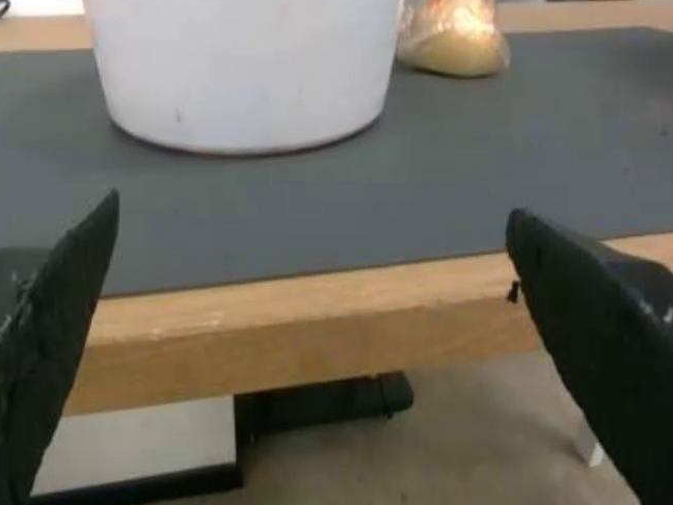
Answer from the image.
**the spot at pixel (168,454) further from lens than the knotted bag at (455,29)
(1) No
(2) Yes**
(2)

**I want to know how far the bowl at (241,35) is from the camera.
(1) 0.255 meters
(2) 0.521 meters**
(1)

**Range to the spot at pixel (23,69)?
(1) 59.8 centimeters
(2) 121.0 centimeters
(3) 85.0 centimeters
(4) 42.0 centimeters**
(4)

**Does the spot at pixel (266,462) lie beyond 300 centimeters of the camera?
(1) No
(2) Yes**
(1)

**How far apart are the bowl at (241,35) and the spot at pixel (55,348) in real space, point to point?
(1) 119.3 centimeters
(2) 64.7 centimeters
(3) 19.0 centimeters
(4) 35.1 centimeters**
(3)

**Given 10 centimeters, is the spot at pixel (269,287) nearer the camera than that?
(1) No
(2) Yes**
(1)

